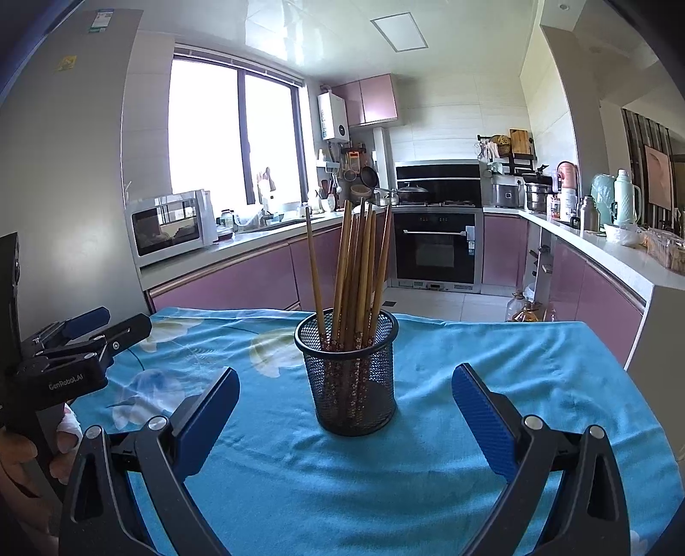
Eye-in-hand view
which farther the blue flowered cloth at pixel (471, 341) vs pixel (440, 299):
Pixel (440, 299)
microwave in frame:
Yes
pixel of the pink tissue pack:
Pink tissue pack not visible
